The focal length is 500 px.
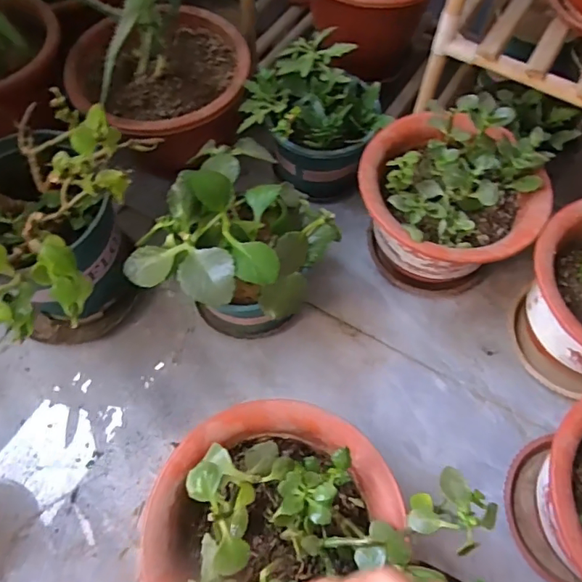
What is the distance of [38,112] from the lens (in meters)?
0.519

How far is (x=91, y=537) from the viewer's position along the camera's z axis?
498mm

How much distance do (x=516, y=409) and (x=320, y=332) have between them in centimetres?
23.9

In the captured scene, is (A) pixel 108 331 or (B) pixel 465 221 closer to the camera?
(B) pixel 465 221

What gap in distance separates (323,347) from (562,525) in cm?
29.5

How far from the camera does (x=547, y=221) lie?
50.5 centimetres

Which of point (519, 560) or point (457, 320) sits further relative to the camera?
point (457, 320)

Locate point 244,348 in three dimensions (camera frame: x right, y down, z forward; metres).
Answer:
(-0.055, 0.069, 0.589)

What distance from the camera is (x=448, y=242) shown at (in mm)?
524

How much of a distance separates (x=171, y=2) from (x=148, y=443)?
0.479 m

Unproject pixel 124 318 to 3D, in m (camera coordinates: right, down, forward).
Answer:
(-0.202, 0.034, 0.602)

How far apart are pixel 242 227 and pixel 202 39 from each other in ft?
1.176

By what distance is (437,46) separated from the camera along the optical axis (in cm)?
54.3

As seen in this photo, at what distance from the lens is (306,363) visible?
58.5 centimetres

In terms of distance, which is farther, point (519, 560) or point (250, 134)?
point (250, 134)

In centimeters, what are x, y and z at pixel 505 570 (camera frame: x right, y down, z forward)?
(21.0, 27.3, 48.5)

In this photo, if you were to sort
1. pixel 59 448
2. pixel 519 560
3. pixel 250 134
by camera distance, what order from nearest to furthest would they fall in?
pixel 519 560
pixel 59 448
pixel 250 134

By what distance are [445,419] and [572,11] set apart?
0.460 meters

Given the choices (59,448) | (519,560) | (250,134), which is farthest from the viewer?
(250,134)

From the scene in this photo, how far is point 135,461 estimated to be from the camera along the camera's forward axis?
0.532 metres

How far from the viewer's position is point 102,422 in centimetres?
55.2

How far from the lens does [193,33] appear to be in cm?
67.1

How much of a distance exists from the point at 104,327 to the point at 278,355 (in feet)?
0.693
